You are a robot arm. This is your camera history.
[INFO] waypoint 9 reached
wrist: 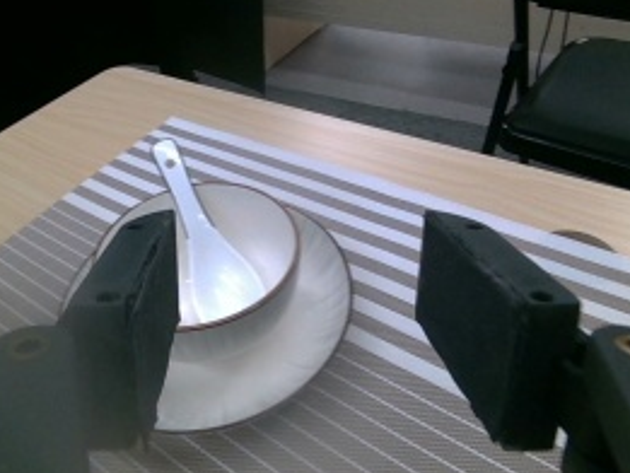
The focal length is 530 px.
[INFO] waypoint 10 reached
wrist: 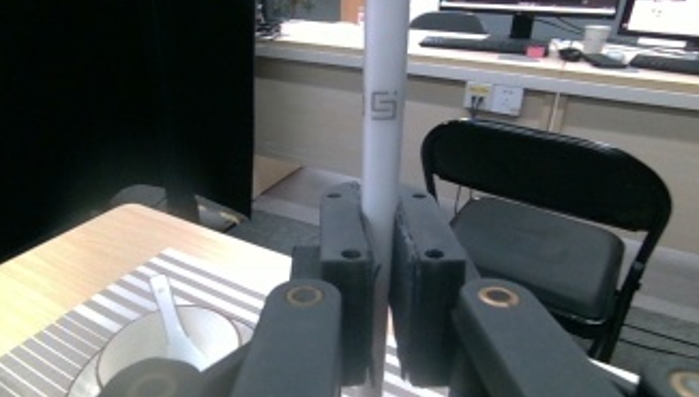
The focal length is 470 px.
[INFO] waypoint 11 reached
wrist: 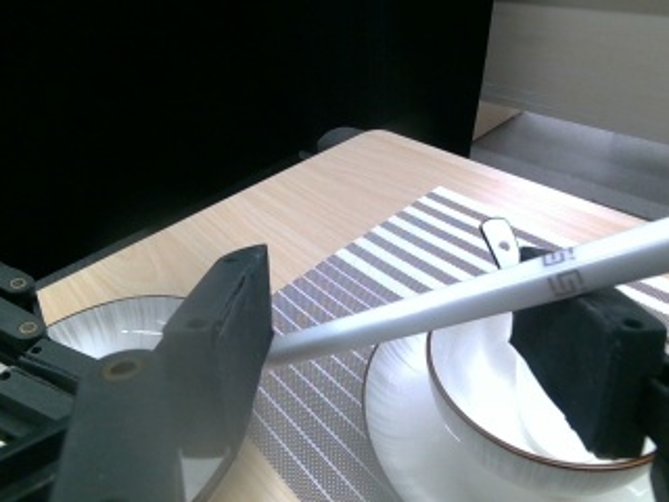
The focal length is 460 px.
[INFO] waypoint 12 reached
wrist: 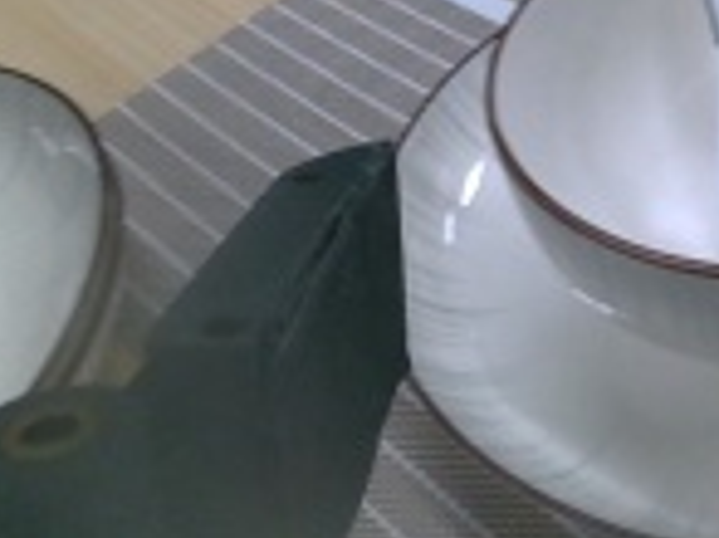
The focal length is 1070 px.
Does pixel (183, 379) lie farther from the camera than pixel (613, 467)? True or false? False.
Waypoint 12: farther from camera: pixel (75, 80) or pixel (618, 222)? pixel (75, 80)
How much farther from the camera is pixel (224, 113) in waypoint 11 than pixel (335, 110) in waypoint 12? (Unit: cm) 103.7
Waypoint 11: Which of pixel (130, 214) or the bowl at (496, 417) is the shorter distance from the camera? bowl at (496, 417)
